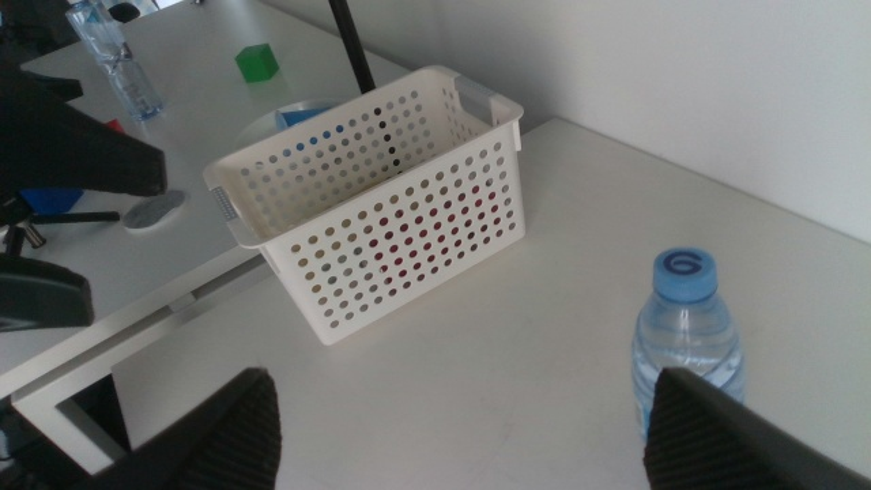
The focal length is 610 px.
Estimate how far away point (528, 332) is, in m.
0.544
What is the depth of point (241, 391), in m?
0.103
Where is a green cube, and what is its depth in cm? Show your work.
Pixel: (255, 61)
Edges: (249, 46), (265, 81)
Apparent size = √((265 - 249)² + (81 - 46)²) = 38 px
True size ≈ 7.2 cm
Distance from the camera = focal length × true size / apparent size = 610 × 7.2 / 38 = 115.6 cm
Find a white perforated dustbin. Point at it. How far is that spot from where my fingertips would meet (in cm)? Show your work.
Where the fingertips would meet: at (464, 414), depth ≈ 11.9 cm
White perforated dustbin: at (383, 204), depth ≈ 51.6 cm
Ahead = object depth - fingertip depth = 51.6 - 11.9 = 39.7 cm
Right of the fingertips ≈ -4.4 cm
Down from the fingertips ≈ -6.9 cm
Straight-line distance = √(ahead² + right² + down²) = √(39.7² + (-4.4)² + (-6.9)²) = 40.5 cm
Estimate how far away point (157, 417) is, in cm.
56.7
